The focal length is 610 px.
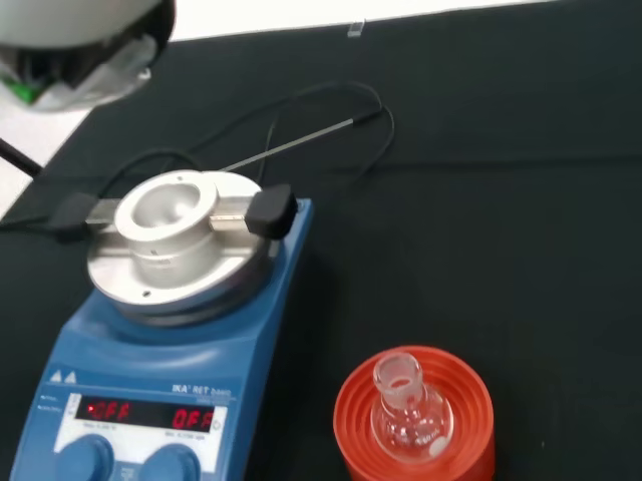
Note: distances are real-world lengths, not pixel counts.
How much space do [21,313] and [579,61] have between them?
63.6 cm

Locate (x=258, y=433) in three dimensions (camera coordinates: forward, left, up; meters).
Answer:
(0.432, 0.046, -0.135)

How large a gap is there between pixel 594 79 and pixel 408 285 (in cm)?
33.7

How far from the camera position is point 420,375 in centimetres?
33.2

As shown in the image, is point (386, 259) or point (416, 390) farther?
point (386, 259)

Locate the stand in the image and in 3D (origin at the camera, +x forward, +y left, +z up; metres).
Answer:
[472,423], at (0.361, -0.088, -0.107)

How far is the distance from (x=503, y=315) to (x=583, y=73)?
346 mm

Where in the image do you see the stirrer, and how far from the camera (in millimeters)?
[165,342], 430 millimeters

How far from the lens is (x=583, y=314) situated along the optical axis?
44.7cm

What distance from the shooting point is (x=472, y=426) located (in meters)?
0.36

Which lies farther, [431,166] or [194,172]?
[431,166]

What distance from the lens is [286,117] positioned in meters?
0.73

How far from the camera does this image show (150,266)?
43.6cm

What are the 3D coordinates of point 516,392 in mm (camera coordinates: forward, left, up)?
(414, -129, -102)

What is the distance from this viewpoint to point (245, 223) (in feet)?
1.43

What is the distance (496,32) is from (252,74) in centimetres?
31.9

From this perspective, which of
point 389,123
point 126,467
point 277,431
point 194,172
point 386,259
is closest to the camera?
point 126,467

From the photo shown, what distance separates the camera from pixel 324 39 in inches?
33.90

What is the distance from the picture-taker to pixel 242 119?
75.1 cm
